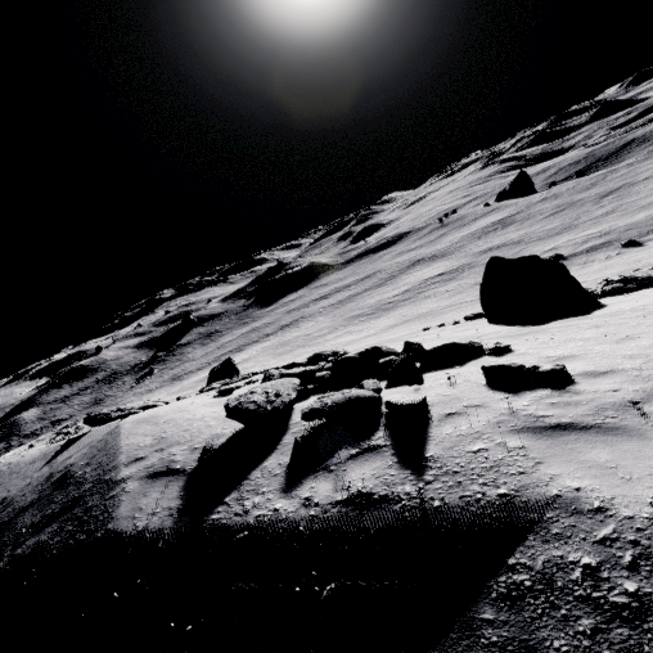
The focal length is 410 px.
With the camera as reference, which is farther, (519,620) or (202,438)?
(202,438)

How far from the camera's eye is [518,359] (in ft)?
25.3

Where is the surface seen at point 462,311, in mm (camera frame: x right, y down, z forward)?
(10394, -1062, 31374)

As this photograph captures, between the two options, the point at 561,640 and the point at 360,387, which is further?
the point at 360,387

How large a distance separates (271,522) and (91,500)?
4303mm

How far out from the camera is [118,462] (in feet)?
26.5

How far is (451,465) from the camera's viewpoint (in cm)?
453

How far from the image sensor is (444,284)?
168 feet

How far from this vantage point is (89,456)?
976cm

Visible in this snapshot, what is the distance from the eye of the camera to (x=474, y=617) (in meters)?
3.07

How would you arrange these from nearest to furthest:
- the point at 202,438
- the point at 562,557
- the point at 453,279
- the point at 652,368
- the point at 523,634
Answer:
the point at 523,634 → the point at 562,557 → the point at 652,368 → the point at 202,438 → the point at 453,279

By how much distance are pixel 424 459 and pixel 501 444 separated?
899 millimetres

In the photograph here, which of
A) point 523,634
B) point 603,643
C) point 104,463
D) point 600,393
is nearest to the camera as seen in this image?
point 603,643

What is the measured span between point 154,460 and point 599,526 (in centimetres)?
686

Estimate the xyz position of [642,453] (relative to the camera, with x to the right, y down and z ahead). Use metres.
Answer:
(3.09, 1.24, 3.94)

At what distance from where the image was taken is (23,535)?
299 inches

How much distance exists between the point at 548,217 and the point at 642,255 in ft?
130

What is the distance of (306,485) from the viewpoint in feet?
16.7

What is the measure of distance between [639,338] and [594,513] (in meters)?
5.41

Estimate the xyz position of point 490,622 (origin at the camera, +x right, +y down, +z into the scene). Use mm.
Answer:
(1231, 2225, 2990)

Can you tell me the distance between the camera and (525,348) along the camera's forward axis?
840 centimetres

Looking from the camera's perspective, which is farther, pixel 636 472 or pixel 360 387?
pixel 360 387

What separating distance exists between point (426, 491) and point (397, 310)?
44.1 m
